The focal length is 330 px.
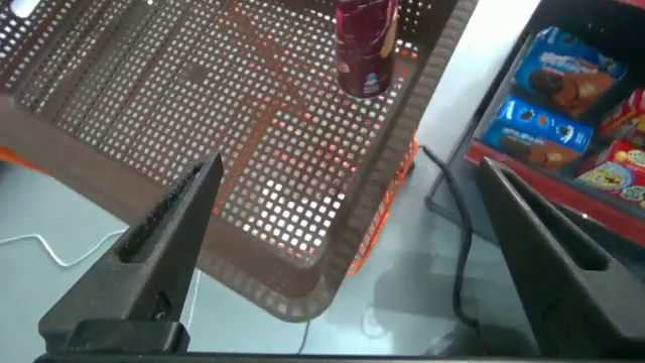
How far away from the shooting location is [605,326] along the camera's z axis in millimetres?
66

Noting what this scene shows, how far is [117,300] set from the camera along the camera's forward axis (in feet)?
0.226

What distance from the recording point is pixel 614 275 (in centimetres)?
7.6

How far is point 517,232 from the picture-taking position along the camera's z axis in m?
0.099

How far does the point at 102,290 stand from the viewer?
71 mm

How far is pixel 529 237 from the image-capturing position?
92 millimetres

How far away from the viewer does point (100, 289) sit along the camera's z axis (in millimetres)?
71
